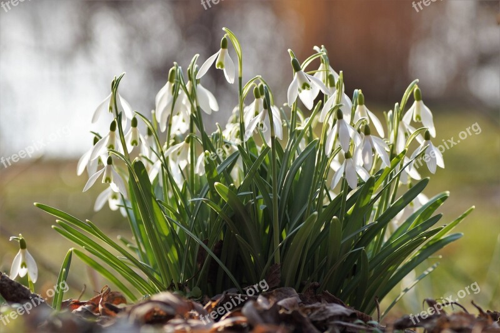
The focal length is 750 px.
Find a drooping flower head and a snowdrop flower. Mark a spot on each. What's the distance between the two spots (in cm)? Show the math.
Drooping flower head: pixel (23, 262), depth: about 38.0 cm
Snowdrop flower: pixel (165, 100), depth: about 39.1 cm
Difference in the image plane: about 11.0 cm
Depth difference = 39.1 - 38.0 = 1.1 cm
Straight-line distance = sqrt(difference in the image plane^2 + depth difference^2) = sqrt(11.0^2 + 1.1^2) = 11.1 cm
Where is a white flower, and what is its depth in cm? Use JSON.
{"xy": [304, 86], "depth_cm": 35.0}
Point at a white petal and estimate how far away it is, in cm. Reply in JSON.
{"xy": [427, 119], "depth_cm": 39.4}
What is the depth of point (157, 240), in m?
0.375
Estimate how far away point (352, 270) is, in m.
0.384
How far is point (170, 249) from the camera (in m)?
0.385
